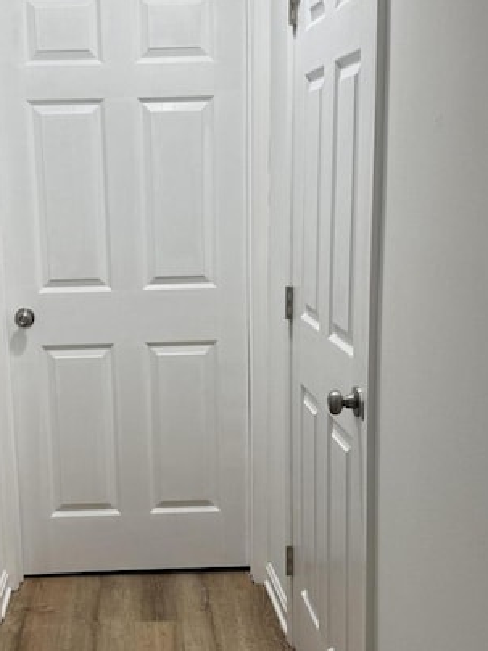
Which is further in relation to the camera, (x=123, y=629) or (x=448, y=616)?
(x=123, y=629)

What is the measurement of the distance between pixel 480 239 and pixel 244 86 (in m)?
1.87

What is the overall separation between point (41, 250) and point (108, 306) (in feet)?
0.93

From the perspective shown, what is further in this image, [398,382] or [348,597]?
[348,597]

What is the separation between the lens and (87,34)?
2.99 meters

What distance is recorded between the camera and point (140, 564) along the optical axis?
130 inches

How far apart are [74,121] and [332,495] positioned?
149 centimetres

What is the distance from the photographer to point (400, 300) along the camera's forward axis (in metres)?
1.69

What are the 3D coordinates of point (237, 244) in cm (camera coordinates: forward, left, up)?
(315, 2, 26)

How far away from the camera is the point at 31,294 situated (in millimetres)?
3094

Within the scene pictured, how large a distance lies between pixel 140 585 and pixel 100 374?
0.73m

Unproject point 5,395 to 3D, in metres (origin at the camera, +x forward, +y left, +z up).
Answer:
(3.09, 0.78, -0.23)

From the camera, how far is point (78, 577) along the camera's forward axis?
327 centimetres

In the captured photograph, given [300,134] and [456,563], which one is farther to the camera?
[300,134]

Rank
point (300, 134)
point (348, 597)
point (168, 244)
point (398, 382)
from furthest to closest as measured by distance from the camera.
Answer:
point (168, 244) > point (300, 134) > point (348, 597) > point (398, 382)

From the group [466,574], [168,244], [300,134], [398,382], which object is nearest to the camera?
[466,574]

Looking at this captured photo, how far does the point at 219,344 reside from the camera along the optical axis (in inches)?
126

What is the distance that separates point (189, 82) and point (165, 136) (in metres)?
0.18

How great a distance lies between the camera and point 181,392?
3205mm

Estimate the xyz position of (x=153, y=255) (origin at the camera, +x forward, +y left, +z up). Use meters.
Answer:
(3.13, 0.30, 0.23)

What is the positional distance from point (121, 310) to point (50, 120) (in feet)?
2.11

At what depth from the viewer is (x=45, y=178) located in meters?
3.04

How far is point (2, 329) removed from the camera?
3.07 metres
